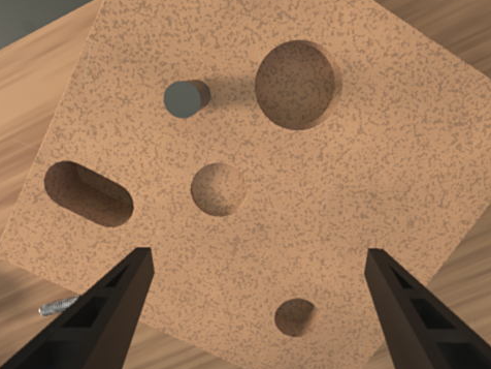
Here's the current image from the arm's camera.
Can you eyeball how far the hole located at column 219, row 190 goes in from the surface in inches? 0.2
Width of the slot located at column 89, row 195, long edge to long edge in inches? 1.0
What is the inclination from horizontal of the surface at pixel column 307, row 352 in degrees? 0
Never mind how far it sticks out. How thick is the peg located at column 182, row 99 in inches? 0.5
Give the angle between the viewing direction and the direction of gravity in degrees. 18
